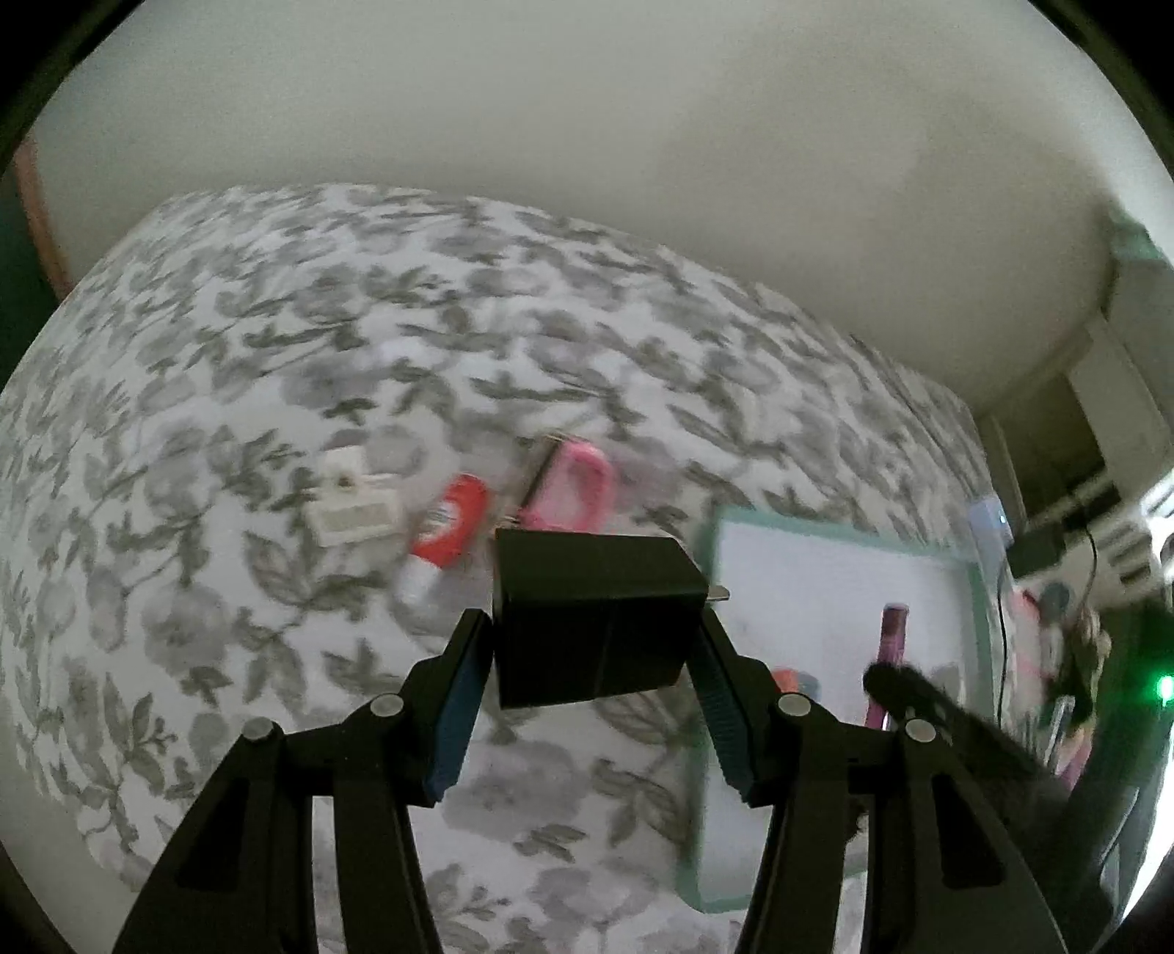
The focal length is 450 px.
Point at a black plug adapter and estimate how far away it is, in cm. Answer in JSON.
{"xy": [596, 617], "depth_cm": 10.0}
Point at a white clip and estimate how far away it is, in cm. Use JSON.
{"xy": [354, 500], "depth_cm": 20.6}
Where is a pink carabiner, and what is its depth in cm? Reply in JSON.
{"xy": [577, 489], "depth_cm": 27.4}
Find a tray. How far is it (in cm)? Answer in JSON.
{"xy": [822, 566], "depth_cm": 28.6}
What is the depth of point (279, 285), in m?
0.300
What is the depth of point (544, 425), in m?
0.287
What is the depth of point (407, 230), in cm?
35.6
